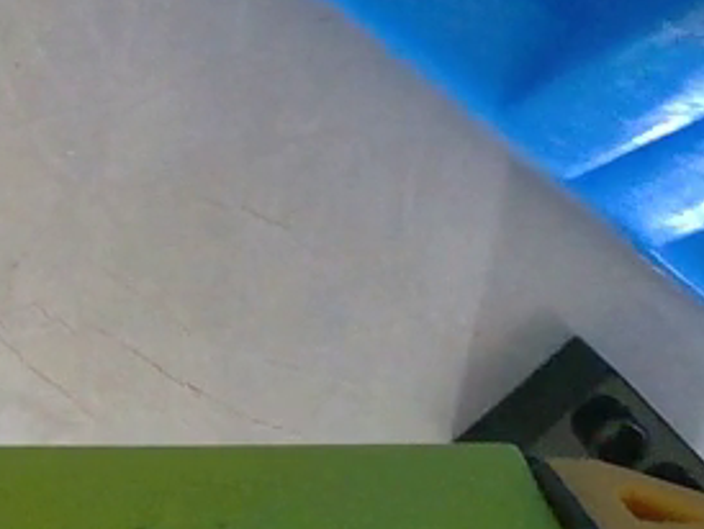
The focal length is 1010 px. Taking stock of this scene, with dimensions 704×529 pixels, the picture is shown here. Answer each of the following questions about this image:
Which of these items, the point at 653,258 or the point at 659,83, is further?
the point at 653,258

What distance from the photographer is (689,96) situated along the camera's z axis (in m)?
0.107

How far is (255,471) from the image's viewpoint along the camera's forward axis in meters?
0.090

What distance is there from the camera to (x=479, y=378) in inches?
7.64

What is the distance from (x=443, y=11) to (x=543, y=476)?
2.19 inches

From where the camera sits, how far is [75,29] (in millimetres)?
172

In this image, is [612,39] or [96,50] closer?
[612,39]

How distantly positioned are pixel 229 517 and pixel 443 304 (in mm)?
110

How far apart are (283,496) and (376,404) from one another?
107 millimetres

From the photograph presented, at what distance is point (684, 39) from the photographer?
10.2 centimetres

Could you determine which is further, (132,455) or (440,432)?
(440,432)

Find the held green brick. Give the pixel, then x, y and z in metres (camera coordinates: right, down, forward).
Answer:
[181,514], at (-0.014, 0.020, 0.084)

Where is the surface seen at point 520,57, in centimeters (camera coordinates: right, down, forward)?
(2.0, -2.5, 12.4)

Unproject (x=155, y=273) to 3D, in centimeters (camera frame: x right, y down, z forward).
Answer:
(-3.6, 0.2, 18.4)

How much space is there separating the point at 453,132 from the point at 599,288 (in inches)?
1.52

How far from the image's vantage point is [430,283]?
0.620 feet

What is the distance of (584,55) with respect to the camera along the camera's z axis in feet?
0.376

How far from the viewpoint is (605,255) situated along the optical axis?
0.626ft
